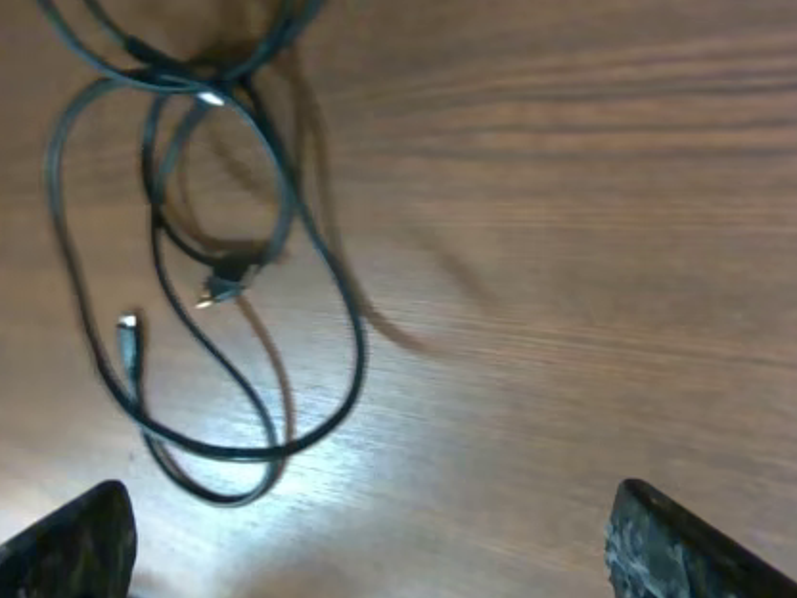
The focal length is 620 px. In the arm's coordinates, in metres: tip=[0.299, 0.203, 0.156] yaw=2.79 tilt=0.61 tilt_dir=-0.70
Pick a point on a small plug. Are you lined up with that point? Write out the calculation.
Small plug: pixel (227, 282)
Spot straight below the gripper: (616, 308)
Offset right in the image: about -0.205 m
Offset up in the image: about -0.013 m, after correcting for the viewing angle (in raw pixels, the point is above the landing spot)
Image right, in the arm's axes = (cos(yaw), sin(yaw)) = (cos(2.79), sin(2.79)) = (-0.939, 0.344)
Image up, in the arm's axes = (-sin(yaw), cos(yaw)) = (-0.344, -0.939)
Move = offset right * image right + offset up * image up = -0.205 * (-0.939, 0.344) + (-0.013) * (-0.344, -0.939) = (0.197, -0.058) m
New position = tip + move = (0.299, 0.203) + (0.197, -0.058) = (0.496, 0.145) m
Distance to move = sqrt(0.197^2 + (-0.058)^2) = 0.205 m
Lined up (within 0.02 m)? 0.205 >= 0.02, so no
